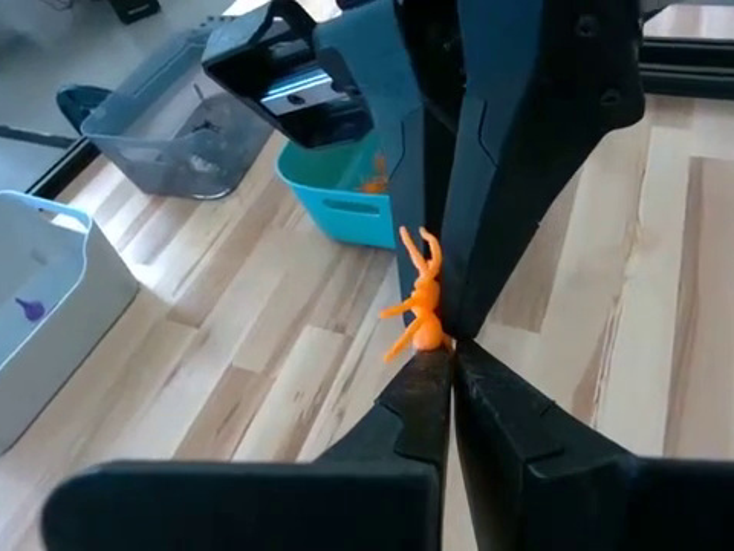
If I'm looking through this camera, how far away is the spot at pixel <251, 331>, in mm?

about 409 mm

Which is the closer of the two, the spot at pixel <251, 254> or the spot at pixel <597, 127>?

the spot at pixel <597, 127>

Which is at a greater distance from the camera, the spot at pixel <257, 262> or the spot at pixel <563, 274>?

the spot at pixel <257, 262>

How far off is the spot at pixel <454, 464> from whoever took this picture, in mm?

about 310 mm

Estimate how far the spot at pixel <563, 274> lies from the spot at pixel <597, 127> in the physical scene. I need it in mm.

about 277 mm

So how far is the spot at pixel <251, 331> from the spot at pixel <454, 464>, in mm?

about 194 mm

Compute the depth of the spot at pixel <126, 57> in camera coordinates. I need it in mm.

about 2816 mm

